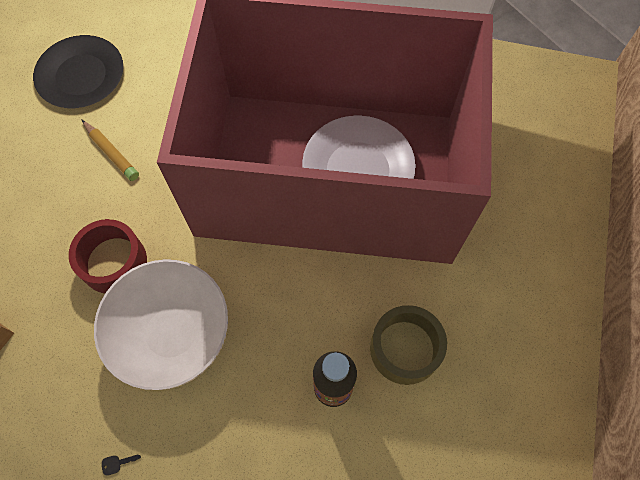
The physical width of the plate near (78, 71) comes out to 144 millimetres.
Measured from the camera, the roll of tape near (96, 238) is 882 millimetres away.
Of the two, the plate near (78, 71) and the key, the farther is the plate.
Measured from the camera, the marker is 937 millimetres away.
